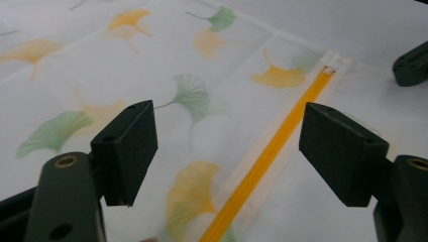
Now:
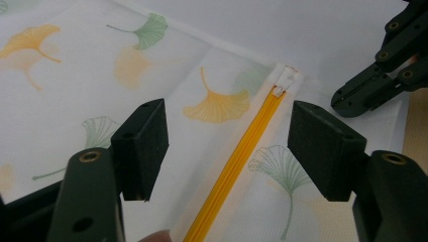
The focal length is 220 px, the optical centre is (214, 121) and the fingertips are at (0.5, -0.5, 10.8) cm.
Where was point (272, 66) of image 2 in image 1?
[323, 52]
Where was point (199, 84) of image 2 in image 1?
[263, 60]
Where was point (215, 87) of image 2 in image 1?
[276, 63]
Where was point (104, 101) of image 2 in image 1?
[189, 64]
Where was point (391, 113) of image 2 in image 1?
out of view
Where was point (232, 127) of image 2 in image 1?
[290, 93]
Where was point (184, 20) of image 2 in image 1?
[248, 13]
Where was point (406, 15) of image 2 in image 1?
out of view
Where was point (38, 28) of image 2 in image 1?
[134, 11]
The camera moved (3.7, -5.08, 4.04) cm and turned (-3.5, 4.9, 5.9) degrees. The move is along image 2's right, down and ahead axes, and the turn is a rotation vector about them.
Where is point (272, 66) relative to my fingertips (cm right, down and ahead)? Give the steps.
Match in image 1: (323, 52)
Lens distortion: small
Without the rotation = (323, 52) rotated by (3.5, -4.9, -5.9) degrees = (295, 30)
Disparity in y = 30 - 66 = -36 px
Pixels from centre = 30 - 121 = -91 px
Depth = (focal length × move down - pixels from centre × move ahead) / disparity = (220 × (-5.08) - (-91) × 4.04) / (-36) = (-1117.6 - (-367.64)) / (-36) = -749.96 / (-36) = 20.8 cm
Right of the camera = (x - centre x) × depth / focal length = (272 - 214) × 20.8 / 220 = 5.5 cm
Down from the camera = (y - centre y) × depth / focal length = (66 - 121) × 20.8 / 220 = -5.2 cm
From the fingertips = (right, down, depth) - fingertips = (5.5, -5.2, 20.8) - (0.5, -0.5, 10.8) = (5.0, -4.7, 10.0) cm
Between the fingers? no
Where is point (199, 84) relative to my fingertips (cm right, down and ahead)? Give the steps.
Match in image 1: (263, 60)
Lens distortion: small
Without the rotation = (263, 60) rotated by (3.5, -4.9, -5.9) degrees = (237, 42)
Disparity in y = 42 - 84 = -42 px
Pixels from centre = 42 - 121 = -79 px
Depth = (focal length × move down - pixels from centre × move ahead) / disparity = (220 × (-5.08) - (-79) × 4.04) / (-42) = (-1117.6 - (-319.16)) / (-42) = -798.44 / (-42) = 19.0 cm
Right of the camera = (x - centre x) × depth / focal length = (199 - 214) × 19.0 / 220 = -1.3 cm
Down from the camera = (y - centre y) × depth / focal length = (84 - 121) × 19.0 / 220 = -3.2 cm
From the fingertips = (right, down, depth) - fingertips = (-1.3, -3.2, 19.0) - (0.5, -0.5, 10.8) = (-1.8, -2.7, 8.2) cm
Between the fingers? no
